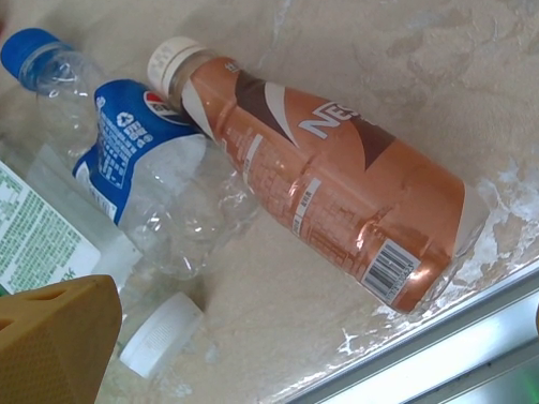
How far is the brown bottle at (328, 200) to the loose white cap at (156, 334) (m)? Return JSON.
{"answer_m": 0.115}
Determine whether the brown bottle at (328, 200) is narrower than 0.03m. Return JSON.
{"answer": false}
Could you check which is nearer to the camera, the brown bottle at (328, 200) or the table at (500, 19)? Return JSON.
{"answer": "brown bottle"}
